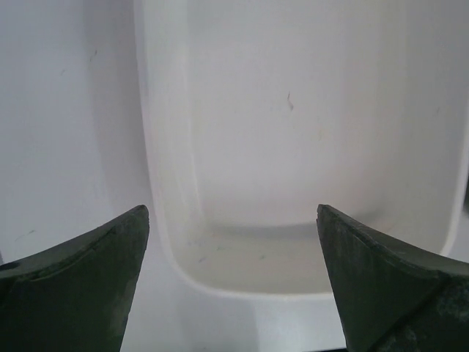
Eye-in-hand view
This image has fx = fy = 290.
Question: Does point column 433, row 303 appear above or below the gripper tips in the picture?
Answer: below

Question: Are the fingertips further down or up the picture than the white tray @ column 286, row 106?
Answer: down

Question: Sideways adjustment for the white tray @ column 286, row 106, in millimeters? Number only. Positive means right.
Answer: 58

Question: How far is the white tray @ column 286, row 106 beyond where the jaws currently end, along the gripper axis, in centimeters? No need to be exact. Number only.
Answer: 18

